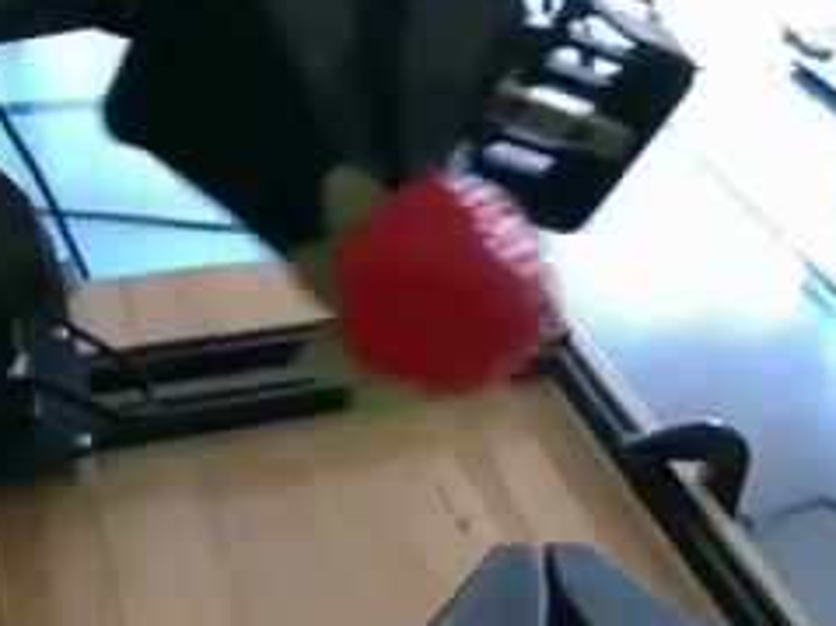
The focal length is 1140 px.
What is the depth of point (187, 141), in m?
0.22
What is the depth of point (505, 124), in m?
0.28
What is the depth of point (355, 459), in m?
0.69
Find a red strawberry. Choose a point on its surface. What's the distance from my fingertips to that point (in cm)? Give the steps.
Where the fingertips would meet: at (560, 580), depth ≈ 10.9 cm
Red strawberry: at (438, 260), depth ≈ 15.1 cm
Ahead = object depth - fingertip depth = 15.1 - 10.9 = 4.2 cm
Right of the fingertips ≈ -1.2 cm
Down from the fingertips ≈ -3.5 cm
Distance = sqrt(ahead^2 + right^2 + down^2) = sqrt(4.2^2 + (-1.2)^2 + (-3.5)^2) = 5.6 cm
